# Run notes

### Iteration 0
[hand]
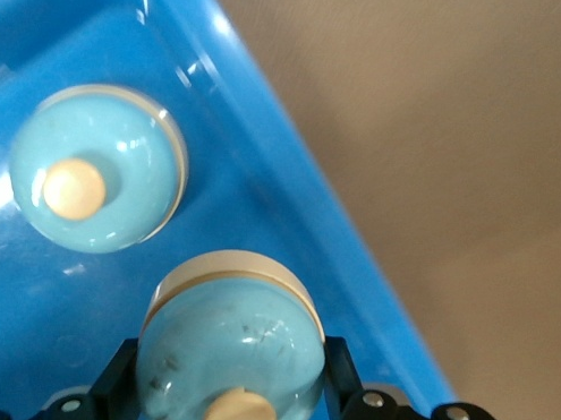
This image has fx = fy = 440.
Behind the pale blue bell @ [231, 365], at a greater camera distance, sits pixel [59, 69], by 0.042 m.

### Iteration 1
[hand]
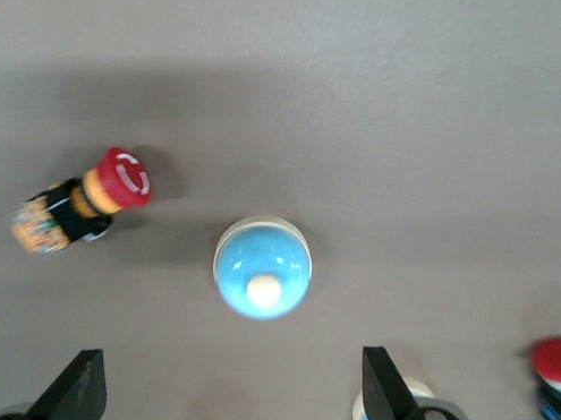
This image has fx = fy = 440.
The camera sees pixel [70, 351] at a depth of 0.311 m.
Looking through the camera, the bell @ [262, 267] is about 0.254 m away.
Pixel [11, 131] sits 0.261 m from the camera.
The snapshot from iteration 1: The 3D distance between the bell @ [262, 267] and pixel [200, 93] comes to 0.110 m.
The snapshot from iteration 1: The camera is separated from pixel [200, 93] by 0.259 m.
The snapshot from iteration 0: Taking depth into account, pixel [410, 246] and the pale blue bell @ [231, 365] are 0.110 m apart.
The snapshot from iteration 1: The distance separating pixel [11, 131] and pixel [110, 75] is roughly 0.073 m.
